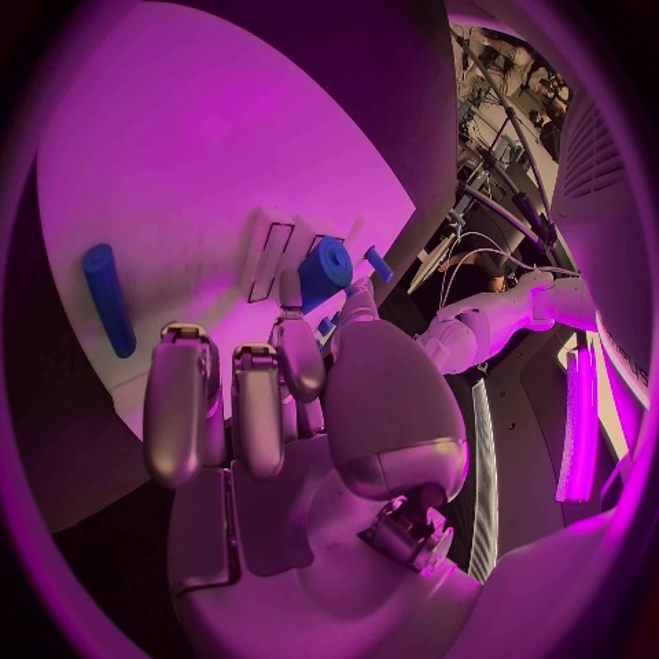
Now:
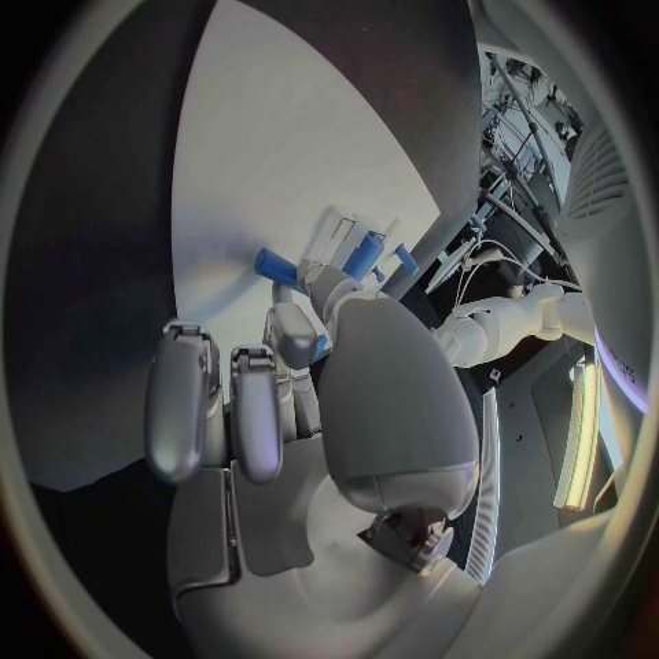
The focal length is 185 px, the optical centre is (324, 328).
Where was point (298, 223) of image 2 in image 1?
[213, 239]
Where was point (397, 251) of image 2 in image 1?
[367, 256]
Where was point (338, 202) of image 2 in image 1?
[268, 203]
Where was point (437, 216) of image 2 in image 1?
[412, 212]
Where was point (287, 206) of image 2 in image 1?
[190, 221]
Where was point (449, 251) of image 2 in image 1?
[429, 249]
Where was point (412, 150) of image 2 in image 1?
[371, 126]
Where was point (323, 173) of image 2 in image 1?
[234, 166]
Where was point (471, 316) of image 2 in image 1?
[458, 317]
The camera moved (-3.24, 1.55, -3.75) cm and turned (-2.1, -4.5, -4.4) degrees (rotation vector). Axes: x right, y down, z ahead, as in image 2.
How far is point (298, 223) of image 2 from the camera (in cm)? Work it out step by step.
Same point in image 1: (213, 239)
Lens distortion: too large to triangulate
Estimated depth ≈ 12.9 cm
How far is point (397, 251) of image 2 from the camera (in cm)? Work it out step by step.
Same point in image 1: (367, 256)
Lens distortion: too large to triangulate
Estimated depth ≈ 26.4 cm
